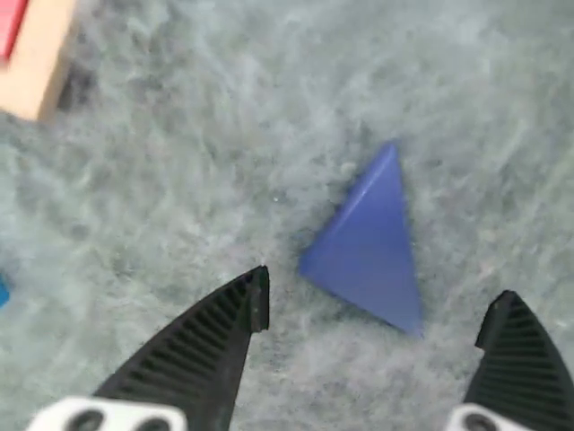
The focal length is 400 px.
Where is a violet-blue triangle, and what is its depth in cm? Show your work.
Pixel: (367, 246)
Endpoints: (303, 253), (410, 237)
Size in pixels = sqrt((410 - 303)**2 + (253 - 237)**2) = 108 px
Actual size ~ 3.2 cm
Depth = focal length * actual size / size in pixels = 400 * 3.2 / 108 = 11.9 cm
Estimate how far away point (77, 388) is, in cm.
14.6
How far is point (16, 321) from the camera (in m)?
0.134
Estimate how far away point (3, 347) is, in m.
0.139
